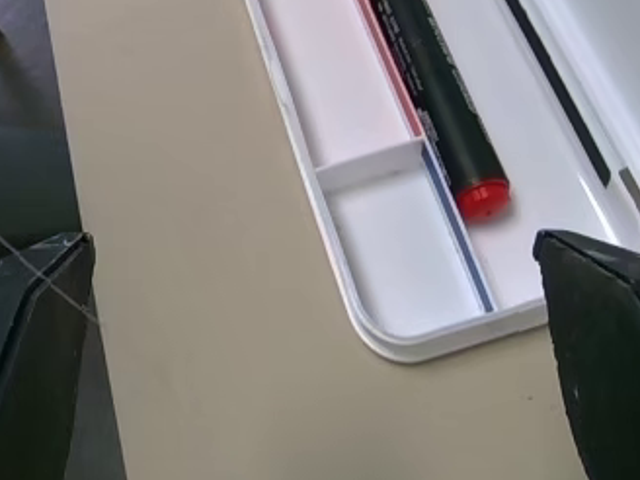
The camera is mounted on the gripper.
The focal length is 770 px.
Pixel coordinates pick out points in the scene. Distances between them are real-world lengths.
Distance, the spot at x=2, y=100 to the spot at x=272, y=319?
Approximately 106.3 centimetres.
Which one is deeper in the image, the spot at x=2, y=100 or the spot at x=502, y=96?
The spot at x=2, y=100.
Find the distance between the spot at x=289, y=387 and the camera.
Approximately 22.6 centimetres.
